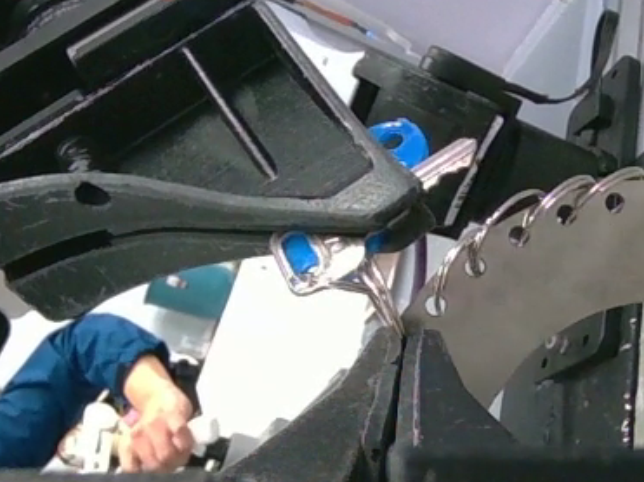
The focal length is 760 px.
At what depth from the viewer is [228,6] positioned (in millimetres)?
206

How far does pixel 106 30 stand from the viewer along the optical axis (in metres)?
0.20

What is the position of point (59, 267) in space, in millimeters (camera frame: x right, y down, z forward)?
(-69, 7, 216)

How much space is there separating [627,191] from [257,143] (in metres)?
0.09

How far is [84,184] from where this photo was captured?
0.644ft

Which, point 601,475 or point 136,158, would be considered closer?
point 601,475

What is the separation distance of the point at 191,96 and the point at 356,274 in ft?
0.25

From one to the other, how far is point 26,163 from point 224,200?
0.06m

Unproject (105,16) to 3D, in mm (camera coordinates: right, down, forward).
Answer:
(-56, -59, 209)

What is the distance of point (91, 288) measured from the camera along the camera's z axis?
0.22 m

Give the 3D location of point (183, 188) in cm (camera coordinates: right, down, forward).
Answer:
(-3.2, -1.2, 18.5)

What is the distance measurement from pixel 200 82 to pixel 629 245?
119mm

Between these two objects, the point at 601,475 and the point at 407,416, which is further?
the point at 407,416

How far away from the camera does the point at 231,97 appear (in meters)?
0.21

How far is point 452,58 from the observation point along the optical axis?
1.184 ft

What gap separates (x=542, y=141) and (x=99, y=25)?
24.2 centimetres

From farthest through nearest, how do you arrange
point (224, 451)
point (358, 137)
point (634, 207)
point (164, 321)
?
point (164, 321) > point (224, 451) > point (358, 137) > point (634, 207)

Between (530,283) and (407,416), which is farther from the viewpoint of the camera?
(530,283)

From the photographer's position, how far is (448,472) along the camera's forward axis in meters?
0.03

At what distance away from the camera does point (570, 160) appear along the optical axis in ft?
1.26

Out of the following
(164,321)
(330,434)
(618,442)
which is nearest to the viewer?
(330,434)

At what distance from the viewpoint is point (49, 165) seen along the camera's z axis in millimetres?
208

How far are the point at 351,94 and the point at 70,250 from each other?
213 mm
